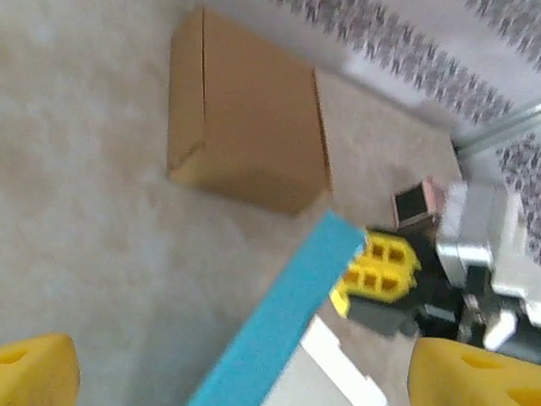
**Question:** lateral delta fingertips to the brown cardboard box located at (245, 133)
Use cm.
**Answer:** 0.2 cm to the right.

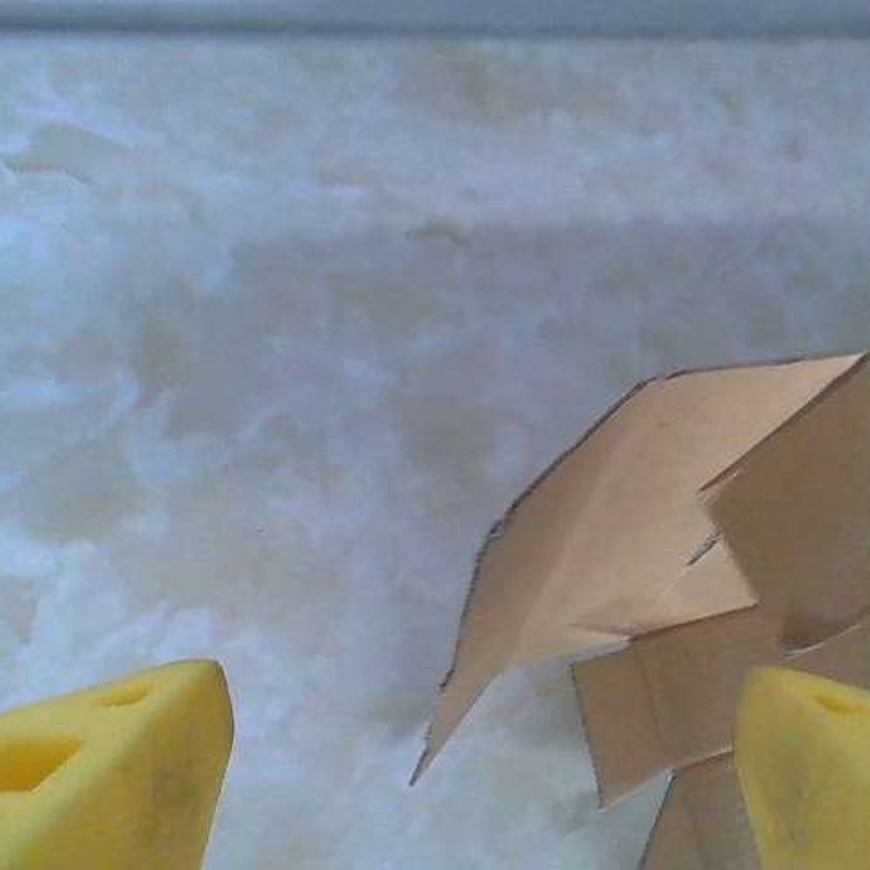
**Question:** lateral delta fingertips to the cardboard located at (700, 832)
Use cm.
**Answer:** 7.8 cm to the right.

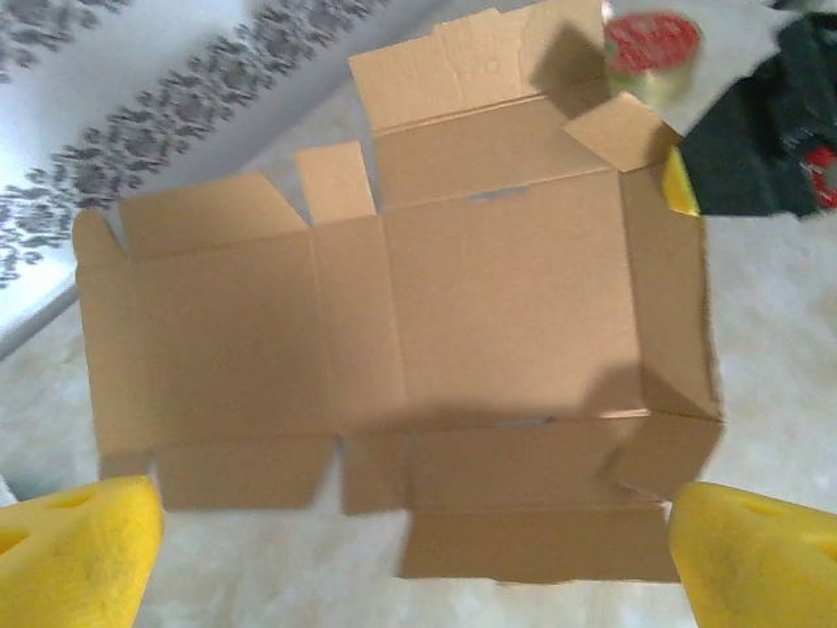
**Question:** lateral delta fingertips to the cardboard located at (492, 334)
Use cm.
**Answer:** 5.0 cm to the right.

